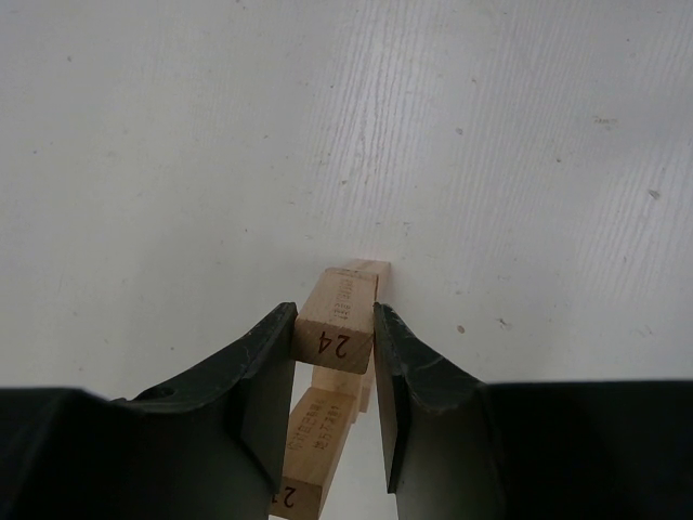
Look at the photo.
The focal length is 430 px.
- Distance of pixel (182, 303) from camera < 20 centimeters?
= no
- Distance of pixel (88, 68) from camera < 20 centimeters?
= no
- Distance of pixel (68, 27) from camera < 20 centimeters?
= no
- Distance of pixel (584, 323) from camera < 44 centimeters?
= yes
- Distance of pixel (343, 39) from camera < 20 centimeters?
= no
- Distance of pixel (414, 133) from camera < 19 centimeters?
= no
